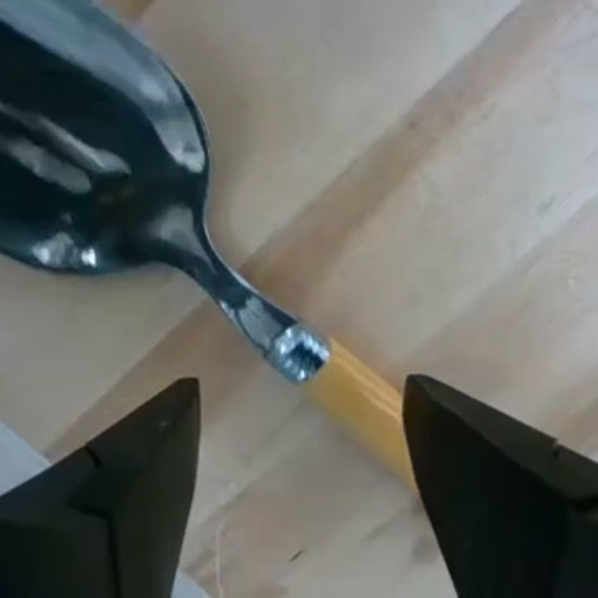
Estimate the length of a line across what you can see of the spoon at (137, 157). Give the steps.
True size ≈ 3.7 cm
Opposite edges: (73, 272), (180, 81)
Size in pixels = √((180 - 73)² + (272 - 81)²) = 219 px
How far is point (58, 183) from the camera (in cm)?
8.3
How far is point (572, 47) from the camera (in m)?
0.10
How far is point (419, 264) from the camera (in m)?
0.12
